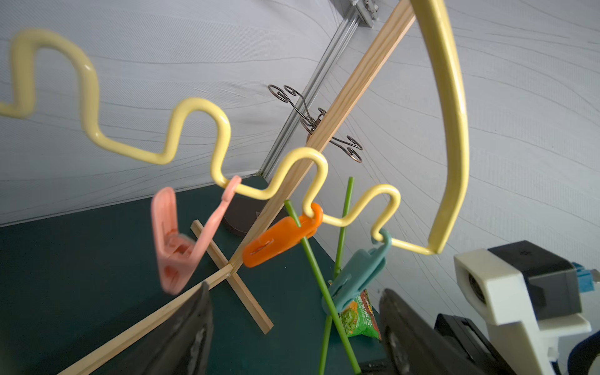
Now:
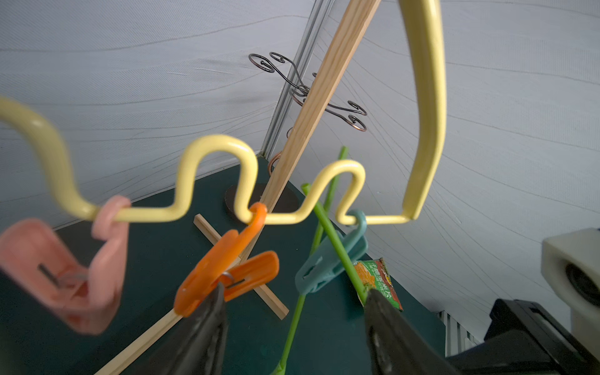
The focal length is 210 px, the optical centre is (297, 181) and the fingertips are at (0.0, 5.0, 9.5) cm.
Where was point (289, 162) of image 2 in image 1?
[292, 182]
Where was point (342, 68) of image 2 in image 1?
[348, 108]
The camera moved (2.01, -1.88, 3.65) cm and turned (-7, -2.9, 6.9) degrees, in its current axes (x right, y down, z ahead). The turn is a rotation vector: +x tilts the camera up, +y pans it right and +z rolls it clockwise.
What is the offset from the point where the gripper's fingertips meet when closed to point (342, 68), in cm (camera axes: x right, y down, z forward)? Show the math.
Same point in image 1: (348, 108)
Lens distortion: small
With the camera's turn undone = (348, 108) rotated by (7, 2.9, -6.9) degrees = (351, 70)
Disparity in x = 351 - 342 = 9 px, too small to triangulate
Depth ≈ 21.7 cm
Right of the camera ≈ 4.7 cm
Down from the camera ≈ -11.0 cm
Offset = (right, down, depth) - fingertips = (4.7, -11.0, 21.7) - (0.0, 5.0, 9.5) = (4.7, -16.0, 12.2) cm
Between the fingers? no
